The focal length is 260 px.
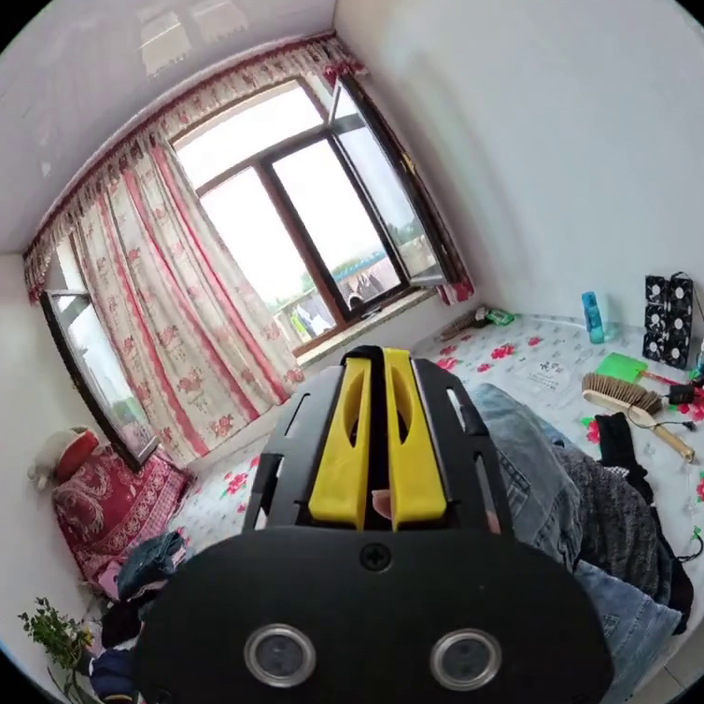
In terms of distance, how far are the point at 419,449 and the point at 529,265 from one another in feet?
5.302

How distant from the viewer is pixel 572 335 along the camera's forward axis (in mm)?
1146

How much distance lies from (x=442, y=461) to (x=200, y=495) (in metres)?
2.176

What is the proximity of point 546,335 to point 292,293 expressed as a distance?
6.097 feet

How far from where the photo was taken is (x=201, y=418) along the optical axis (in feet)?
5.867

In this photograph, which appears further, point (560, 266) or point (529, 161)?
point (560, 266)

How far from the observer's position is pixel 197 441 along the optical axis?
5.767 ft

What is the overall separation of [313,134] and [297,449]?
2.640 meters

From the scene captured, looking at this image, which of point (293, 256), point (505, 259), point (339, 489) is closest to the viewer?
point (339, 489)

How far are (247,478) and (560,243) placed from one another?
2.271m

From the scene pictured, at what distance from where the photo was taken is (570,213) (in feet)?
2.672

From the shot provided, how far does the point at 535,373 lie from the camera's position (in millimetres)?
1094

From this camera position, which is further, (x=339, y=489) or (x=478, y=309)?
(x=478, y=309)

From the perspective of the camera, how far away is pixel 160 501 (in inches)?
57.41

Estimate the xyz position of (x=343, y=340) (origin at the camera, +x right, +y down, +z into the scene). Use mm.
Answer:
(-65, -85, 1892)

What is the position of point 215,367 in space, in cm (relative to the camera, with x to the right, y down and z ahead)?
(-99.3, 10.9, 175.6)

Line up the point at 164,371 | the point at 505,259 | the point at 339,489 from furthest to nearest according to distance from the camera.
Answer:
the point at 164,371
the point at 505,259
the point at 339,489

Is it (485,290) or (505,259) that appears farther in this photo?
(485,290)

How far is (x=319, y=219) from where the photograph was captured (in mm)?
2014

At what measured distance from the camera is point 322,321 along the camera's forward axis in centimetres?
215.9

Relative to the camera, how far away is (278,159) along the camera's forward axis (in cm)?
184.3

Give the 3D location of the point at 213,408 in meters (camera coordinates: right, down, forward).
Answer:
(-1.049, 0.420, 1.798)

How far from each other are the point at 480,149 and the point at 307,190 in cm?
141.6
